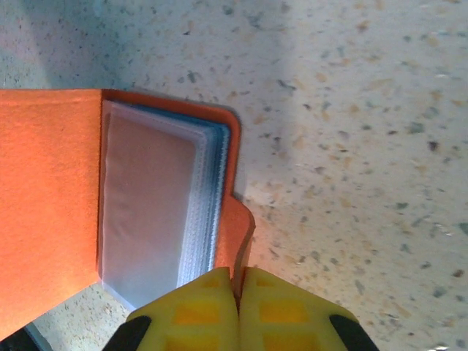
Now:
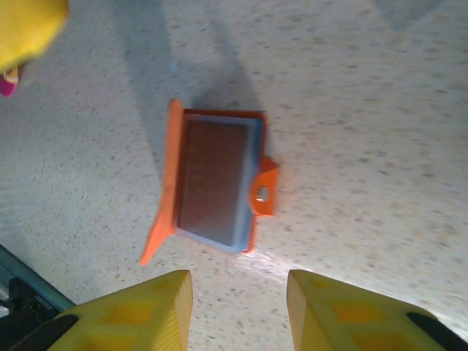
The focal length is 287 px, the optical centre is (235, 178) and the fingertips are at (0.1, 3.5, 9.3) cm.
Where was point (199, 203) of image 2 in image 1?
[127, 255]
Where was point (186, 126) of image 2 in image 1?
[105, 124]
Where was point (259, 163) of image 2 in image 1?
[219, 212]
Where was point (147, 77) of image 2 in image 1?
[67, 27]
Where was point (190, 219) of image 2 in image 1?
[114, 273]
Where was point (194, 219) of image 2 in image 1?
[119, 274]
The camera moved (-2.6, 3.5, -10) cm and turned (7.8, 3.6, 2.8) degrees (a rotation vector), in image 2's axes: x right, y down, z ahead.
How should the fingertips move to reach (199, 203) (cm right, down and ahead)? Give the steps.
Same point in image 1: (127, 255)
Lens distortion: small
With the camera's turn undone = (127, 255) rotated by (-7.8, -3.6, -2.8) degrees = (105, 308)
Parallax in y = 308 − 203 = 105 px
Pixels from centre = 308 − 178 = 130 px
Depth = (focal length × move down − pixels from centre × move ahead) ÷ parallax = (287 × 3.5 − 130 × (-10)) ÷ 105 = (1004.5 − (-1300)) ÷ 105 = 2304.5 ÷ 105 = 21.9 cm
Right of the camera = (x − centre x) × depth ÷ focal length = (199 − 235) × 21.9 ÷ 287 = -2.7 cm
Down from the camera = (y − centre y) × depth ÷ focal length = (203 − 178) × 21.9 ÷ 287 = 1.9 cm
Offset = (right, down, depth) − fingertips = (-2.7, 1.9, 21.9) − (0.1, 3.5, 9.3) = (-2.8, -1.6, 12.6) cm
Between the fingers? no
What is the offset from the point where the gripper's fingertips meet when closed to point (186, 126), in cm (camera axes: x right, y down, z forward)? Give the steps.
Same point in image 1: (105, 124)
Lens distortion: small
With the camera's turn undone = (105, 124) rotated by (-7.8, -3.6, -2.8) degrees = (83, 170)
Parallax in x = 83 − 186 = -103 px
Pixels from centre = 83 − 235 = -152 px
Depth = (focal length × move right − pixels from centre × move ahead) ÷ parallax = (287 × (-2.6) − (-152) × (-10)) ÷ (-103) = (-746.2 − 1520) ÷ (-103) = -2266.2 ÷ (-103) = 22.0 cm
Right of the camera = (x − centre x) × depth ÷ focal length = (186 − 235) × 22.0 ÷ 287 = -3.8 cm
Down from the camera = (y − centre y) × depth ÷ focal length = (126 − 178) × 22.0 ÷ 287 = -4.0 cm
Offset = (right, down, depth) − fingertips = (-3.8, -4.0, 22.0) − (0.1, 3.5, 9.3) = (-3.9, -7.5, 12.7) cm
Between the fingers? no
